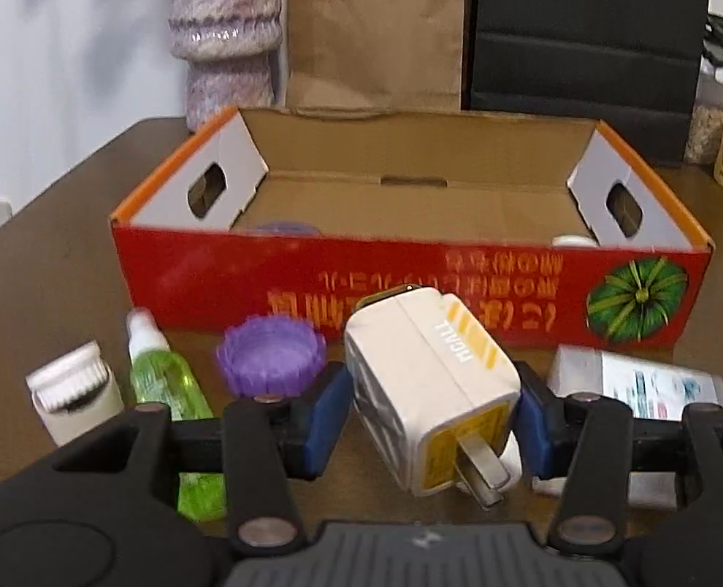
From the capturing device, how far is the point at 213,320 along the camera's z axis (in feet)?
0.990

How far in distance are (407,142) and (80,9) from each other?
0.551 m

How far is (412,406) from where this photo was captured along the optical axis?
0.402 ft

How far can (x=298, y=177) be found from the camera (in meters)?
0.485

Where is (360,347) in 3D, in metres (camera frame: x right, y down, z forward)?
(0.000, 0.013, 0.136)

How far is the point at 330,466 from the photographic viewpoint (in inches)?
9.21

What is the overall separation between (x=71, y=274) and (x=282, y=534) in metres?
0.366

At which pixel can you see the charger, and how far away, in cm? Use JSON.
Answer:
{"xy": [433, 380], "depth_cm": 12.7}

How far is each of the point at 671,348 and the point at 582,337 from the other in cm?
6.2

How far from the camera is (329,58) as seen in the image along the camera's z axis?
57.9 cm

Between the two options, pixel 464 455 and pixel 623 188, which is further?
pixel 623 188

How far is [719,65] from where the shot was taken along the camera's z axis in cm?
45.9

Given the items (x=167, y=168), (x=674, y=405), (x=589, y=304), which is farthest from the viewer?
(x=167, y=168)

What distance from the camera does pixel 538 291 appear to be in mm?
267

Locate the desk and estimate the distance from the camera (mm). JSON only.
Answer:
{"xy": [31, 263], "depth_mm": 374}

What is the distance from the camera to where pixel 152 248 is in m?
0.276

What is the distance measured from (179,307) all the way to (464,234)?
0.215 metres

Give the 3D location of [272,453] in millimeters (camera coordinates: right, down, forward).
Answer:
(-15, 26, 85)

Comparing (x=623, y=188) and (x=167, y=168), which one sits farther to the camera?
(x=623, y=188)

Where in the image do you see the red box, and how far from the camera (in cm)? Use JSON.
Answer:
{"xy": [410, 261], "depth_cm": 26.3}
